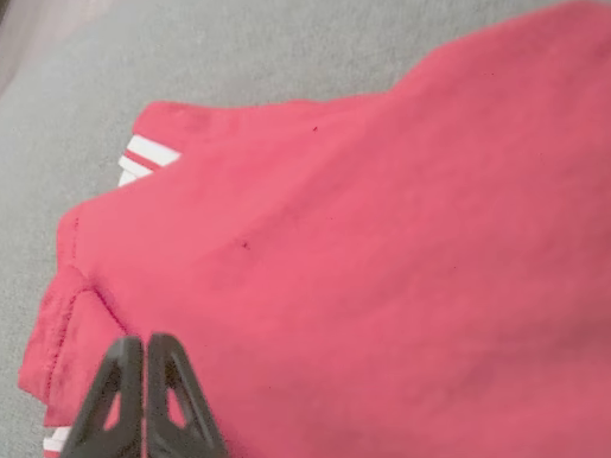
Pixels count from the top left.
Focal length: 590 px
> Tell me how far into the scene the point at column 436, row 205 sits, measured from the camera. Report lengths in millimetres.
From the viewpoint of this photo, the point at column 436, row 205 is 151 millimetres away.
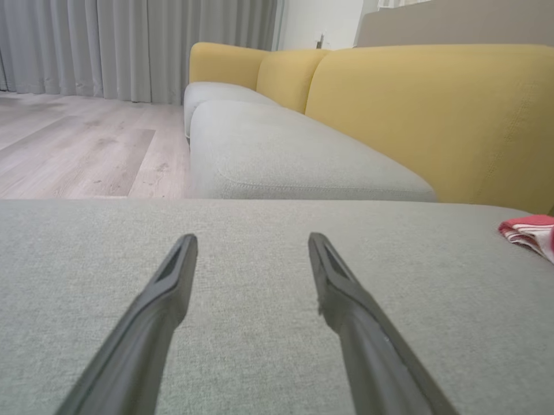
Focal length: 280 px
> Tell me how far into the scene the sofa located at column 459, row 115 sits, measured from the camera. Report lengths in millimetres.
From the viewpoint of this photo, the sofa located at column 459, row 115 is 713 millimetres away.
